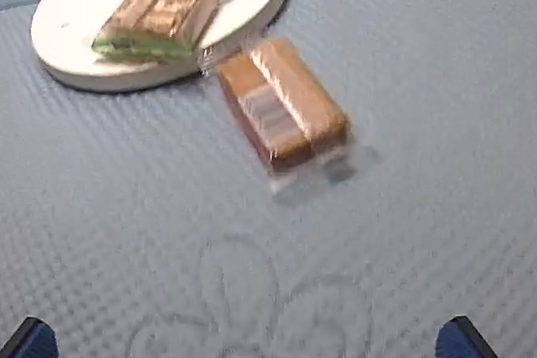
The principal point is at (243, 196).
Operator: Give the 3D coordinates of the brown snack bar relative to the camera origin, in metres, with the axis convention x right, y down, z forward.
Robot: (0.017, -0.033, 0.205)
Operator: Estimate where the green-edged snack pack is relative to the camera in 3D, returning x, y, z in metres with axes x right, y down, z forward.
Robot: (-0.040, -0.079, 0.224)
